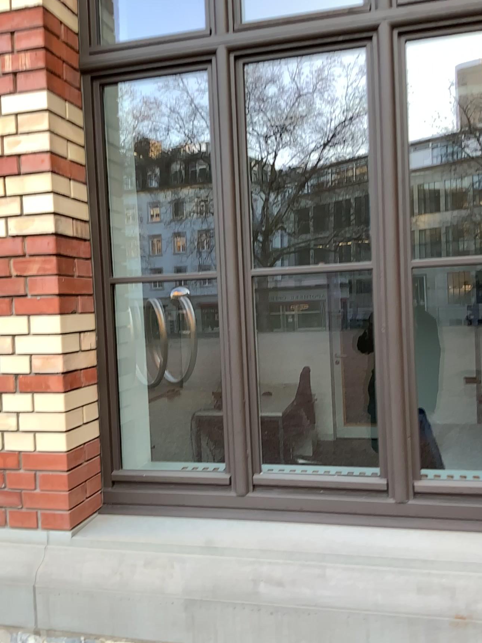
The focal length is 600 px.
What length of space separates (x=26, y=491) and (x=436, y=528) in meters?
1.43

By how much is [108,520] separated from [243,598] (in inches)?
24.6

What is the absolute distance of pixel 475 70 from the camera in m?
3.24

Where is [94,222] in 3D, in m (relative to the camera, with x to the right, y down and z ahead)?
(-0.57, -0.39, 2.32)

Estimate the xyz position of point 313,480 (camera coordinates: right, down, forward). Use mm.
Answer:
(262, 578, 2163)

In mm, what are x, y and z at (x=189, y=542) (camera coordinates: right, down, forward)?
(-174, 749, 2027)

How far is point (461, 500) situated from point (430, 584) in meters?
0.36

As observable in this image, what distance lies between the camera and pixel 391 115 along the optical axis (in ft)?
6.52

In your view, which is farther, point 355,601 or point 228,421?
point 228,421

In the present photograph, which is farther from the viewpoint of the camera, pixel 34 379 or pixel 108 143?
pixel 108 143

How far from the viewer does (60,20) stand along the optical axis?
218cm

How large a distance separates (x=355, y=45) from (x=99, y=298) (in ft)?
4.33

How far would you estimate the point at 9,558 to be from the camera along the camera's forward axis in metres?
2.13

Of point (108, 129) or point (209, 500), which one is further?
point (108, 129)

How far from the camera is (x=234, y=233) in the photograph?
2.16 metres

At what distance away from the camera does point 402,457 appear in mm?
2049

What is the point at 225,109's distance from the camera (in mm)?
2140

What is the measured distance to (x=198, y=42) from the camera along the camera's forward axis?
2159mm

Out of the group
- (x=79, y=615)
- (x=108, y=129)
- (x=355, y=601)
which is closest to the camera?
(x=355, y=601)

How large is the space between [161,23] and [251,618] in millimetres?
3798

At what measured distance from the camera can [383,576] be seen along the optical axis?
1801 millimetres

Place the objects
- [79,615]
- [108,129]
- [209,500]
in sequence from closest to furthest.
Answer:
[79,615] → [209,500] → [108,129]

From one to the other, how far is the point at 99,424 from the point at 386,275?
121 centimetres
